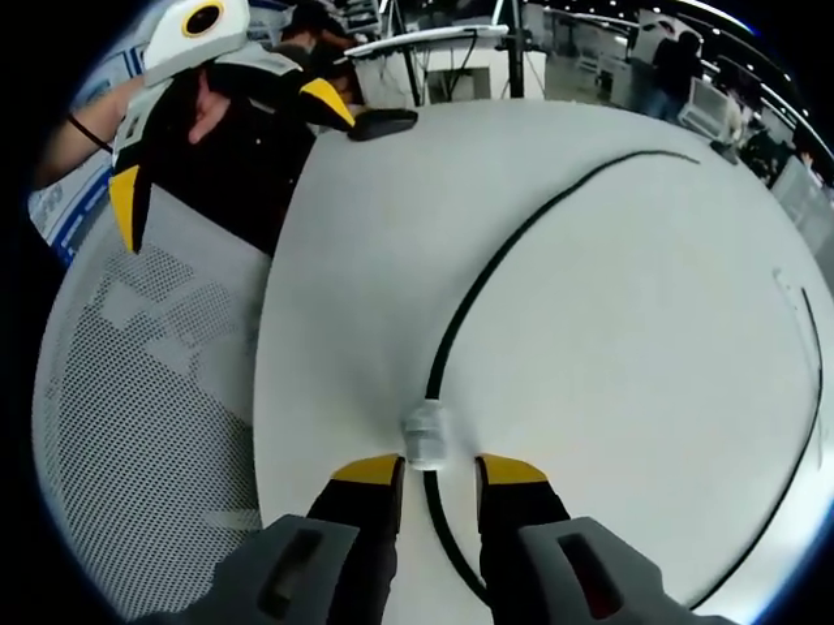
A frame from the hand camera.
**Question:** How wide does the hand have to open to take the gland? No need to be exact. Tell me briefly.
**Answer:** The real width of the gland is roughly 2 cm.

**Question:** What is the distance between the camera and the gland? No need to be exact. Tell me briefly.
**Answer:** The gland sits 11 cm from the camera.

